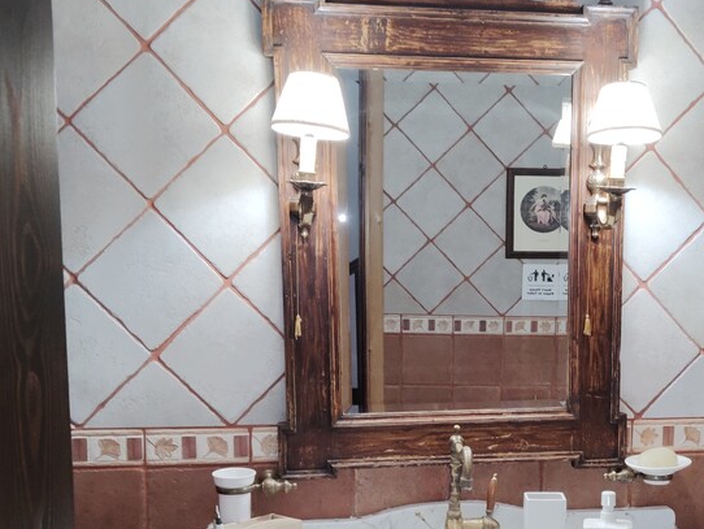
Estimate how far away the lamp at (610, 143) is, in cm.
209.8
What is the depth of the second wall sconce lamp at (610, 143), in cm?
209.8
